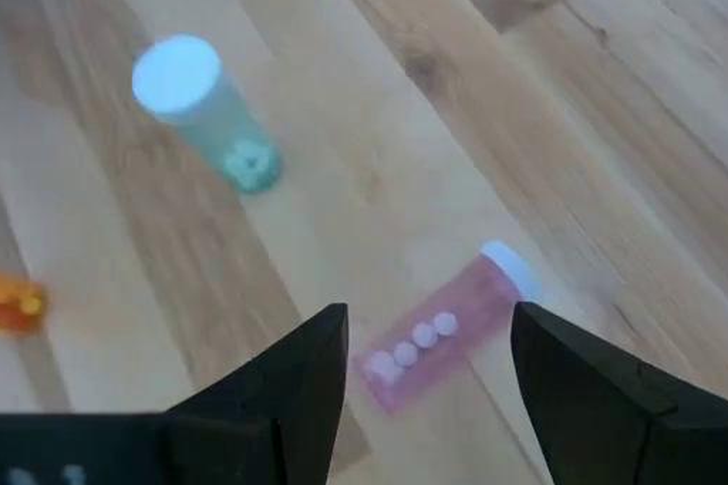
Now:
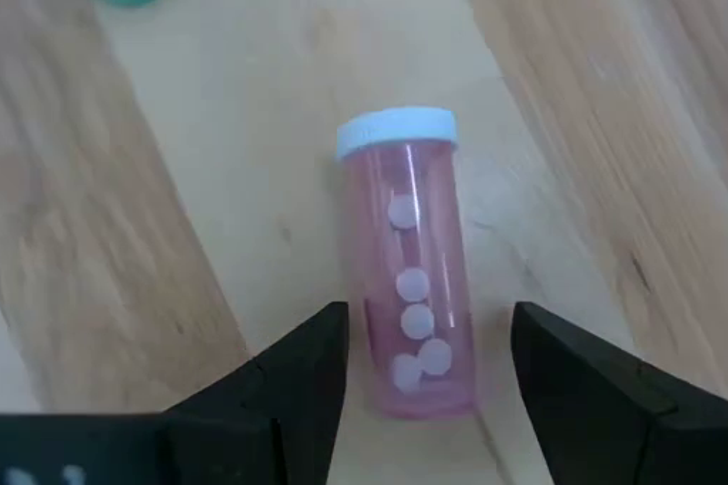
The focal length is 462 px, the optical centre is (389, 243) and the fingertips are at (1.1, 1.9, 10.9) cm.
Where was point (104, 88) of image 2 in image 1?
[244, 241]
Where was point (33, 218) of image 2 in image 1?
[210, 328]
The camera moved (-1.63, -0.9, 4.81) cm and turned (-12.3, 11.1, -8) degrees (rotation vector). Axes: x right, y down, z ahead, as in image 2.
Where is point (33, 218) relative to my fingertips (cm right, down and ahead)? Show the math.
In image 1: (210, 328)
Lens distortion: small
Corrected for the turn = (210, 328) rotated by (12.3, -11.1, 8) degrees = (96, 197)
Disparity in x = 96 − 33 = 63 px
Pixels from centre = 96 − 389 = -293 px
Depth = (focal length × move right − pixels from centre × move ahead) / disparity = (462 × (-1.63) − (-293) × 4.81) / 63 = (-753.06 − (-1409.33)) / 63 = 656.27 / 63 = 10.4 cm
Right of the camera = (x − centre x) × depth / focal length = (33 − 389) × 10.4 / 462 = -8.0 cm
Down from the camera = (y − centre y) × depth / focal length = (218 − 243) × 10.4 / 462 = -0.6 cm
Offset = (right, down, depth) − fingertips = (-8.0, -0.6, 10.4) − (1.1, 1.9, 10.9) = (-9.1, -2.5, -0.5) cm
Is that point where the fingertips would close? no
